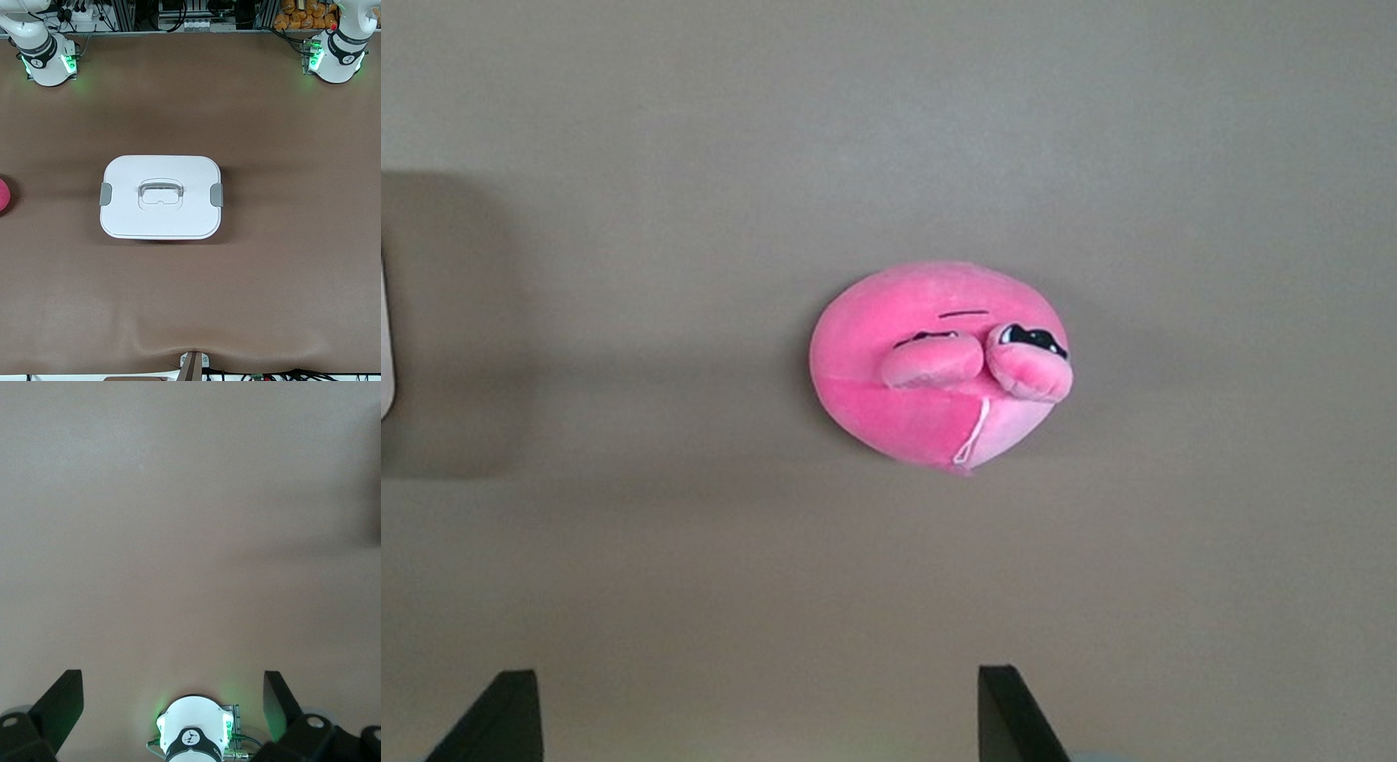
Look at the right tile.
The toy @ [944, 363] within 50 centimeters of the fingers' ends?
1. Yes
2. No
1
